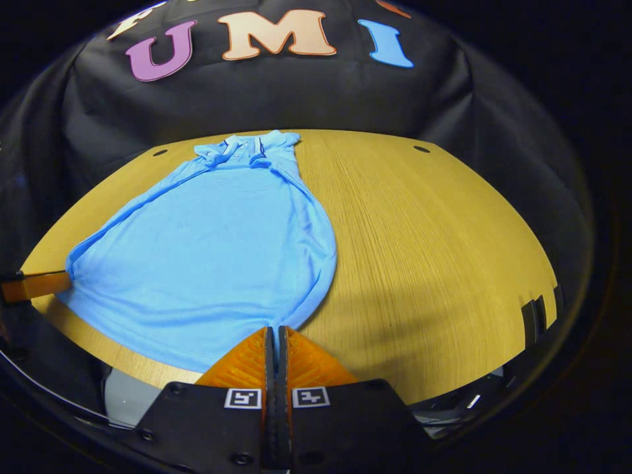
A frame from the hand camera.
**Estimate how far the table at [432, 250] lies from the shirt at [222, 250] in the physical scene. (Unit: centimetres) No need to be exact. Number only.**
24

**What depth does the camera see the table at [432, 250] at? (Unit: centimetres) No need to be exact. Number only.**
22

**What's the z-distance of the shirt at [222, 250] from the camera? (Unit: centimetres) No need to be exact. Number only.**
20

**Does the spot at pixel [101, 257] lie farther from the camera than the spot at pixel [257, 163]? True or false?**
false

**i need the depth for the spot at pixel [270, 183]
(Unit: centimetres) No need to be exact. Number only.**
30

